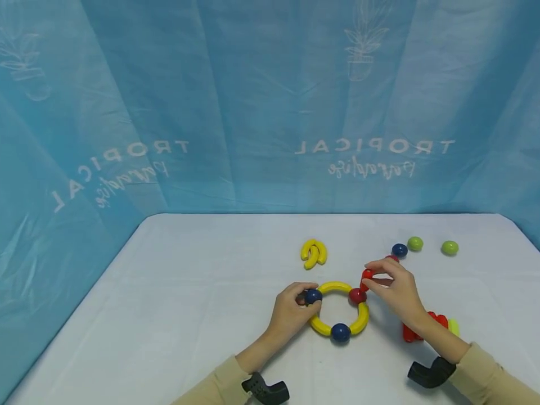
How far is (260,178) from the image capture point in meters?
0.72

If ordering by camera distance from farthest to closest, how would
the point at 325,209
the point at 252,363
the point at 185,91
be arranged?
the point at 325,209 > the point at 185,91 > the point at 252,363

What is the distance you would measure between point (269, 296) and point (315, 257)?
151 mm

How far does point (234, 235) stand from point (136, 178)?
286 millimetres

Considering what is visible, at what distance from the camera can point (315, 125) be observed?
61.2 cm

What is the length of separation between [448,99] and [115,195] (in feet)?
2.55

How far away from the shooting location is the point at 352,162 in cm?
66.6

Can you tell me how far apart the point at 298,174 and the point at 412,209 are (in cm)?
36.3

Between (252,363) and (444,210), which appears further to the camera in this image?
(444,210)

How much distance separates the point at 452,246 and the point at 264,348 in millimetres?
474

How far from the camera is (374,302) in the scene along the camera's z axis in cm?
52.5

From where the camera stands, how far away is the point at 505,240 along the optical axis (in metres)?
0.60

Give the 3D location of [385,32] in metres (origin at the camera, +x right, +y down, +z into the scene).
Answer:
(0.213, -0.351, 0.480)

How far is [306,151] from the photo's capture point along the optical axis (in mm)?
648

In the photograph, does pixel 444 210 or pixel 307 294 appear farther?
pixel 444 210

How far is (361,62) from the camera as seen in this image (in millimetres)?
516

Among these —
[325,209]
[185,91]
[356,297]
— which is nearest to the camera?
[356,297]

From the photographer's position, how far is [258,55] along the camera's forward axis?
1.726 feet

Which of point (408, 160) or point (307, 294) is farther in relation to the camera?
point (408, 160)

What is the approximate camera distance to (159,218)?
816 millimetres

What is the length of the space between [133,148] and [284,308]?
531 mm

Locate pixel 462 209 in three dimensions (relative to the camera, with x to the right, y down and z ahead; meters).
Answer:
(0.549, 0.021, 0.717)

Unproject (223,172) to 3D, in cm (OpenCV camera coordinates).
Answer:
(-11.6, -8.7, 71.9)
